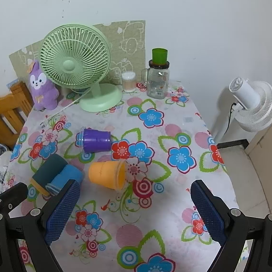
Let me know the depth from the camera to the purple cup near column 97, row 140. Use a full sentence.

The estimated depth of the purple cup near column 97, row 140 from the camera is 370 mm.

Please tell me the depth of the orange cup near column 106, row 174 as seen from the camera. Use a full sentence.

From the viewpoint of this photo, the orange cup near column 106, row 174 is 302 mm away.

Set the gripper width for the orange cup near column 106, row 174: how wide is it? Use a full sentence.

The width across the orange cup near column 106, row 174 works out to 61 mm.

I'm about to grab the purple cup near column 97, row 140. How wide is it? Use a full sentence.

The width of the purple cup near column 97, row 140 is 77 mm.

